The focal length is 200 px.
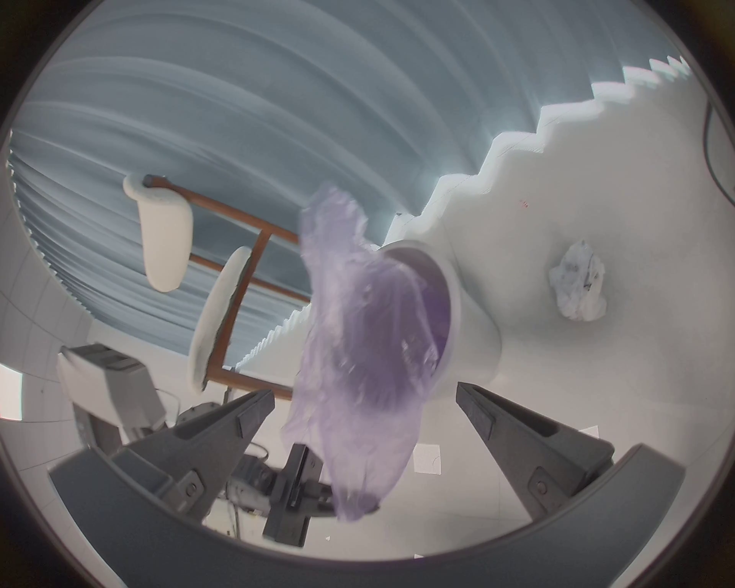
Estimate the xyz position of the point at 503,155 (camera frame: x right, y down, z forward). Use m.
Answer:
(0.390, -0.390, 0.428)

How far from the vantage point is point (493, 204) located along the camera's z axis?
0.431 metres

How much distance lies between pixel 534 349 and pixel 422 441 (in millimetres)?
270

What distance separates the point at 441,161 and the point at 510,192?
21.4 centimetres

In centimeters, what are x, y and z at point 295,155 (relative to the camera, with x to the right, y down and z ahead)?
(-20.1, -38.5, 47.3)

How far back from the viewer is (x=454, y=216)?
52.7 cm

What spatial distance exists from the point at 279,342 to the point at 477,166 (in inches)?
55.39

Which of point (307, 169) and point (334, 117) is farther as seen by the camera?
point (307, 169)

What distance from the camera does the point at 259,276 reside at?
77.0 centimetres

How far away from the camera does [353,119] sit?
390mm

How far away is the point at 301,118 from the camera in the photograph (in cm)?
35.0

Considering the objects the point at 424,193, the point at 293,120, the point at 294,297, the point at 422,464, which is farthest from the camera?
the point at 294,297

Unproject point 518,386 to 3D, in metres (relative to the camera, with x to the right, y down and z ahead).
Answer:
(0.261, 0.161, 0.270)

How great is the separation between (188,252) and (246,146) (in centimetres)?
40.3

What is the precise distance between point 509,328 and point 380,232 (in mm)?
513

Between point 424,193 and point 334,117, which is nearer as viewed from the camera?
point 334,117

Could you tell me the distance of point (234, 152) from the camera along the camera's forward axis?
397mm

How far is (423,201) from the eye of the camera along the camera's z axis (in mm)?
572

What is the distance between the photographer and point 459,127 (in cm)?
38.2

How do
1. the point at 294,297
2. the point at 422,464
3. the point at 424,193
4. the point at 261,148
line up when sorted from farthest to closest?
1. the point at 294,297
2. the point at 424,193
3. the point at 261,148
4. the point at 422,464

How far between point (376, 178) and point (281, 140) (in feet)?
0.943

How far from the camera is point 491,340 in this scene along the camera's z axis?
0.284 meters

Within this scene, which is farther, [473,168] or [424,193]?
[424,193]
